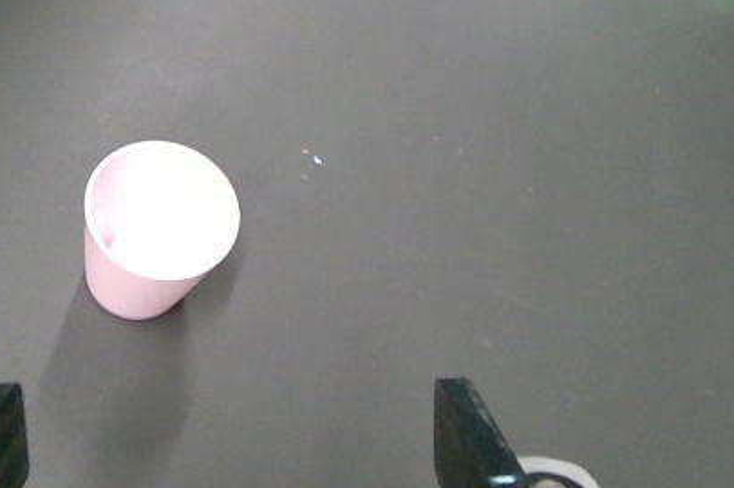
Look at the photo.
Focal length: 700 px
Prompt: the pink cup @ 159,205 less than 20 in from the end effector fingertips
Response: Yes.

